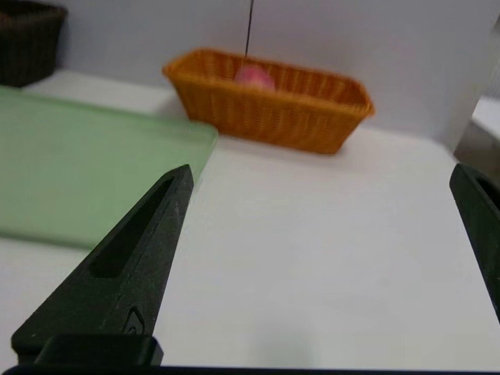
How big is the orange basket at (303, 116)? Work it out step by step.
Real size ≈ 25.2 cm
Opposite edges: (171, 82), (360, 120)
Size in the image = sqrt((360 - 171)^2 + (120 - 82)^2) = 193 px
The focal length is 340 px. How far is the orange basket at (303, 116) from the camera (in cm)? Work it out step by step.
Distance from the camera = focal length * real size / size in the image = 340 * 25.2 / 193 = 44.4 cm
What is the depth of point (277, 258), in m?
0.321
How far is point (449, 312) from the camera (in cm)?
30.6
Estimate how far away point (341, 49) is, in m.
0.583
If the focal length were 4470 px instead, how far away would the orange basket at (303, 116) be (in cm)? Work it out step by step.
Distance from the camera = focal length * real size / size in the image = 4470 * 25.2 / 193 = 583.6 cm
